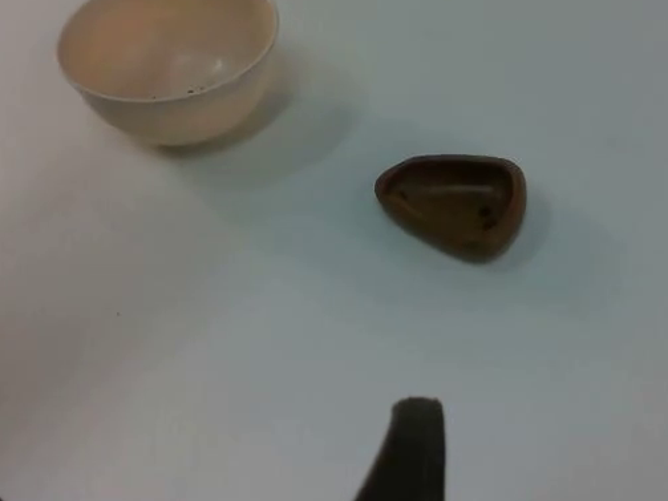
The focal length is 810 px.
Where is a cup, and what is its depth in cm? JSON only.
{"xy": [456, 203], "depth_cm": 50.6}
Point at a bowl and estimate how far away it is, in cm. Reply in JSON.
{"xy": [170, 53], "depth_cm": 59.8}
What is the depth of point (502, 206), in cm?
49.7
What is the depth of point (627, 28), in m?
0.632
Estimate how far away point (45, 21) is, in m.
0.667
